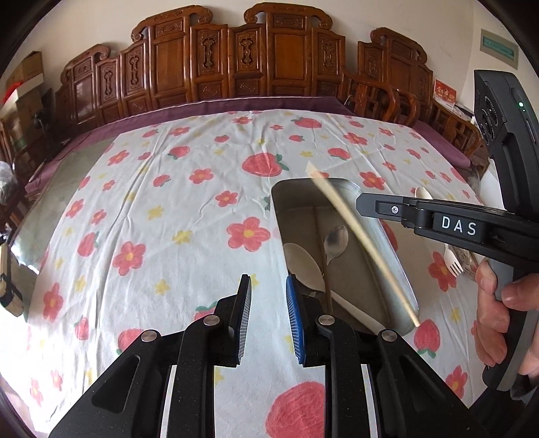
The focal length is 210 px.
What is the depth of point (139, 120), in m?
0.86
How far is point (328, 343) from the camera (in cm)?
7.0
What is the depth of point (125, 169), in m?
0.37
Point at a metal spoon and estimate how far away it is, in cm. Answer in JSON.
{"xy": [336, 242], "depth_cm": 24.8}
